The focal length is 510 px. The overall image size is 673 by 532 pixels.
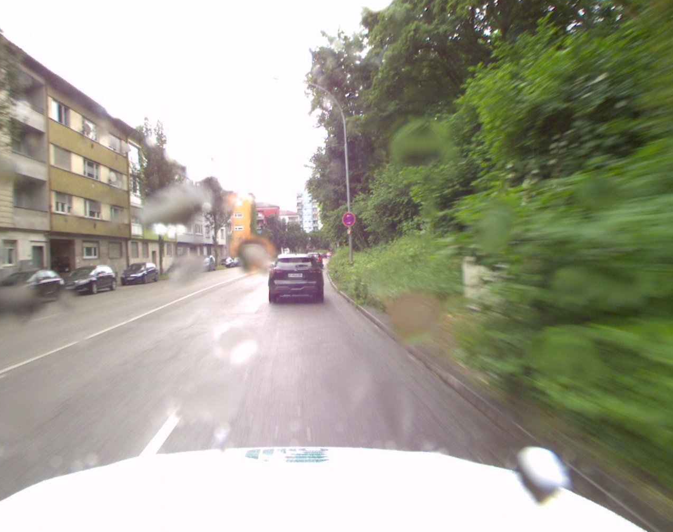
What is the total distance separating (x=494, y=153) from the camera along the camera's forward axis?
13578 mm

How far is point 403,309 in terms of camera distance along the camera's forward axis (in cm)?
1224

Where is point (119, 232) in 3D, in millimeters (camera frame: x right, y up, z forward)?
(-18233, 2802, 40788)

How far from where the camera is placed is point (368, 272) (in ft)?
51.2

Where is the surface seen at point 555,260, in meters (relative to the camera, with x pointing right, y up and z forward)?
(1.71, 0.05, 4.31)

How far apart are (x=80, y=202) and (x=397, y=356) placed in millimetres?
32367

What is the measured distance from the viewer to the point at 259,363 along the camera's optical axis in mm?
7384

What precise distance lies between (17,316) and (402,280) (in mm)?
11620

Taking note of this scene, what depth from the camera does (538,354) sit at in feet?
13.9

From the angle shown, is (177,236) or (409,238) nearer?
(409,238)

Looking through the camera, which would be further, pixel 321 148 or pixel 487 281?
pixel 321 148

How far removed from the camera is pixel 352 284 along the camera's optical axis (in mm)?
16765

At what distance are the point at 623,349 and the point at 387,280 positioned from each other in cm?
1184

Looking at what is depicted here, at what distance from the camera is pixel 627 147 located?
11.4 meters

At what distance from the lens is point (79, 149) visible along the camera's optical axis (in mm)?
33539

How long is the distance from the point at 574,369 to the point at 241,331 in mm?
7406

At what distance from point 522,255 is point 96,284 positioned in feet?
81.6

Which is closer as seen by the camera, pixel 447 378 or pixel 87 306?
pixel 447 378

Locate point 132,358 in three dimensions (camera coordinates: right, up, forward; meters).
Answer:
(-3.20, -1.41, 7.66)

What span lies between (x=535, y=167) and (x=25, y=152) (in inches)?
1136

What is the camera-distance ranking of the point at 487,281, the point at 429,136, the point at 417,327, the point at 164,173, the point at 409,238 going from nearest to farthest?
the point at 487,281
the point at 417,327
the point at 429,136
the point at 409,238
the point at 164,173

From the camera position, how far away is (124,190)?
138 ft

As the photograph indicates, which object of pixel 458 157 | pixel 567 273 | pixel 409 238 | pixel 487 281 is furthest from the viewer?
pixel 409 238
